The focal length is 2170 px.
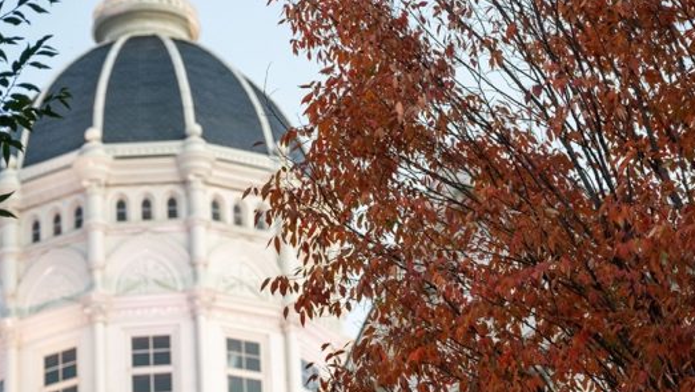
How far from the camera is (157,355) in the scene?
6127 centimetres

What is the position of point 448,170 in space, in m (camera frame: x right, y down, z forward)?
(0.71, -0.18, 15.33)

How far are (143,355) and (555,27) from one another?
46.8 metres

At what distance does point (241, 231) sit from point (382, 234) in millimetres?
47426

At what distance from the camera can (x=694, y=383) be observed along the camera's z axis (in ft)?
43.1

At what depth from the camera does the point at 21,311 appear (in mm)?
62357

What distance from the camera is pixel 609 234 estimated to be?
14.3 metres

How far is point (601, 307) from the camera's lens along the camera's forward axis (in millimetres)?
13855

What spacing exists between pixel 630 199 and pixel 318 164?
101 inches

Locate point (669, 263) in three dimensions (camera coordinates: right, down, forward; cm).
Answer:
(199, 42, 1334)

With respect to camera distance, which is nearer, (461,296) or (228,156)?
(461,296)

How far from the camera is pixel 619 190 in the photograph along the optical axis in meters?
13.7

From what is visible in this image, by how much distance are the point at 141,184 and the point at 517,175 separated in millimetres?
48814

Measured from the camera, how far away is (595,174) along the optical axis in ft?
48.4

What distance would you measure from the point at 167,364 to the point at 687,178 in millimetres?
47058

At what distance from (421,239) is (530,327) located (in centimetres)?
100

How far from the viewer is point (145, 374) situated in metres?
61.0

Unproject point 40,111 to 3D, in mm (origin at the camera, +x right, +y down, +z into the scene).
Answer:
(-2003, -552, 14223)

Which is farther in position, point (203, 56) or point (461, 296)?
point (203, 56)

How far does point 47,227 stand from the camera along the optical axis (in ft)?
209

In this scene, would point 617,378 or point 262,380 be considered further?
point 262,380
